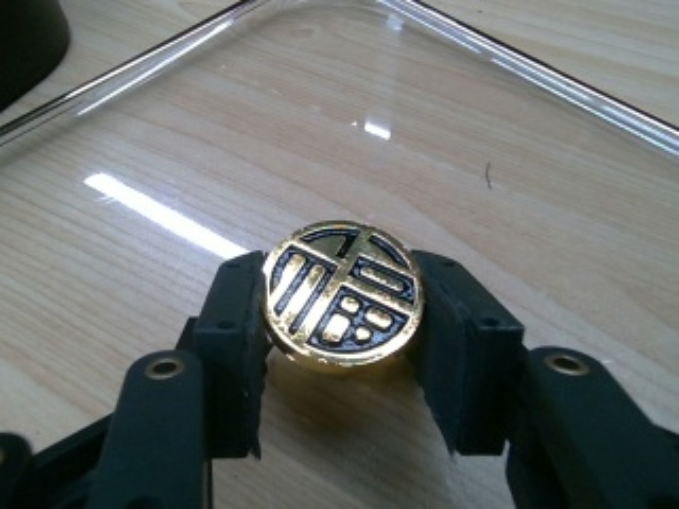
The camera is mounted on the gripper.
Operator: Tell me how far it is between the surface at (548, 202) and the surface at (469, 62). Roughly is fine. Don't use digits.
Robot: seven centimetres
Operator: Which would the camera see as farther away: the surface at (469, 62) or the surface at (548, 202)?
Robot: the surface at (469, 62)
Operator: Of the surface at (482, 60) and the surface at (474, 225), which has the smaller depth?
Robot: the surface at (474, 225)
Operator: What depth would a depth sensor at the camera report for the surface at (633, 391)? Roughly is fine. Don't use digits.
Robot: twelve centimetres
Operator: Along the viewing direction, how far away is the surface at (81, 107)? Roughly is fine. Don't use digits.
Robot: sixteen centimetres
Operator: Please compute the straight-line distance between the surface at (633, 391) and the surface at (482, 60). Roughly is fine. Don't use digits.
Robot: thirteen centimetres
